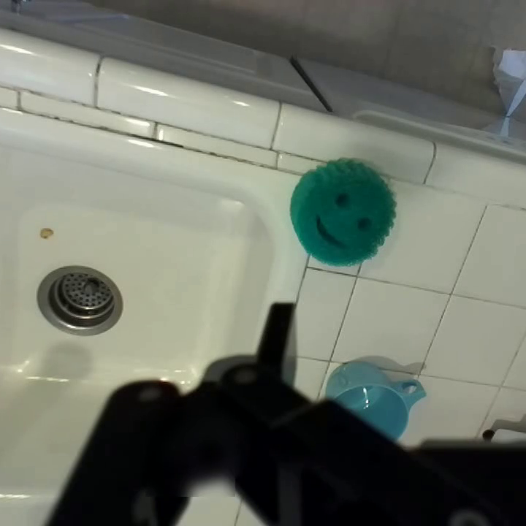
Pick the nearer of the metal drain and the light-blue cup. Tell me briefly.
The light-blue cup, I think.
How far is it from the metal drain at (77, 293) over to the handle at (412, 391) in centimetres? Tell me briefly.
roughly 48.8 centimeters
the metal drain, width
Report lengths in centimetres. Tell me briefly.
Best guess: 11.1 centimeters.
